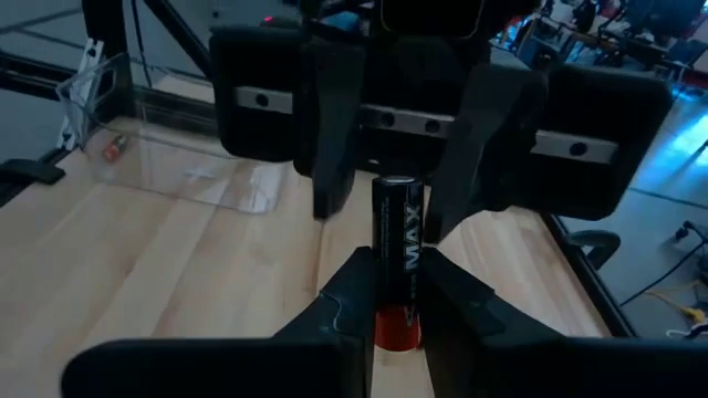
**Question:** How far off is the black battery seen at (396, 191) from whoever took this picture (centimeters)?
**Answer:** About 8.9 cm

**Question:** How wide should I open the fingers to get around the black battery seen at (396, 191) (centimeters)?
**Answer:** About 1.2 cm

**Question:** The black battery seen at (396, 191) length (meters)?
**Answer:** About 0.034 m

